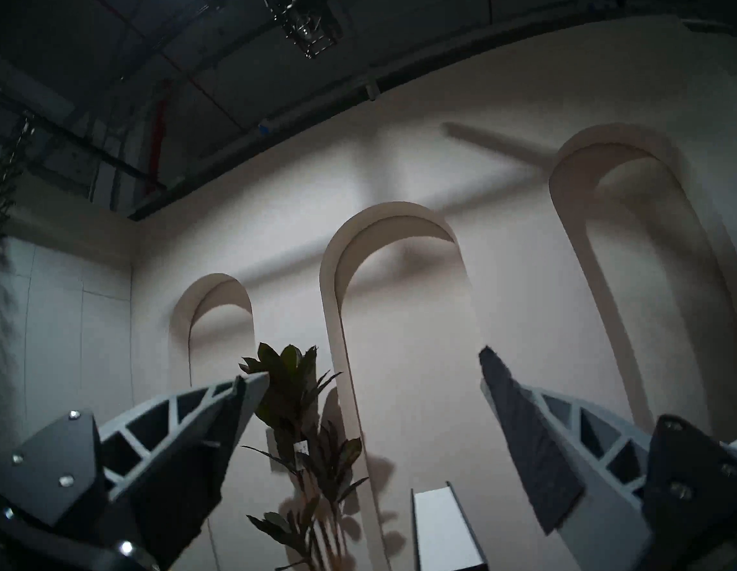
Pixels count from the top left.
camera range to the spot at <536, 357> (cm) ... 131
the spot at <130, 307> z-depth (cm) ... 233
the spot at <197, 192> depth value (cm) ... 242
